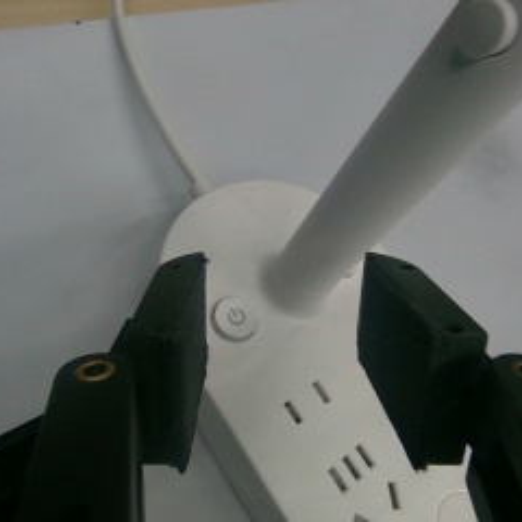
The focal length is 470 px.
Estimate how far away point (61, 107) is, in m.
0.224
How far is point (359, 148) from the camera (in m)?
0.117
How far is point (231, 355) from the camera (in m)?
0.156
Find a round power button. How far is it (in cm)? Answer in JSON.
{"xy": [233, 312], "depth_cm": 16.1}
